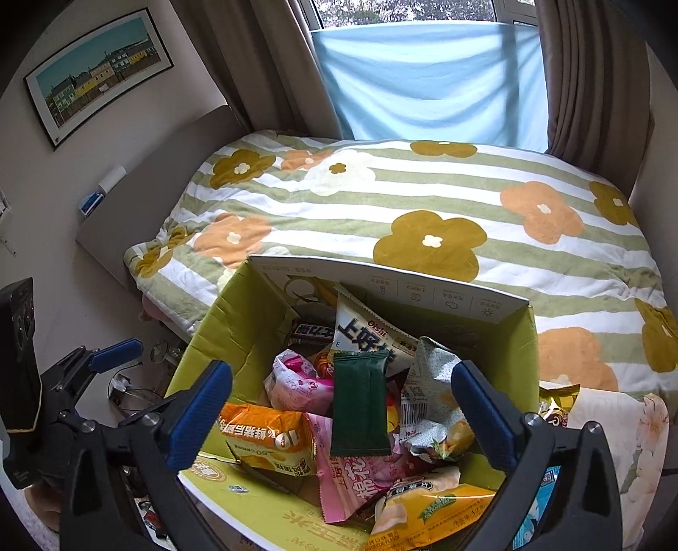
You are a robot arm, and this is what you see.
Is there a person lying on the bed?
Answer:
No, nobody is lying there.
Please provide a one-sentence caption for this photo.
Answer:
A gripper is positioned over an open box of assorted snack packets in a bedroom.
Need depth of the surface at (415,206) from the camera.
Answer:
The depth is 28.4 inches.
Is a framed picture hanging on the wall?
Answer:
Yes, on the left wall.
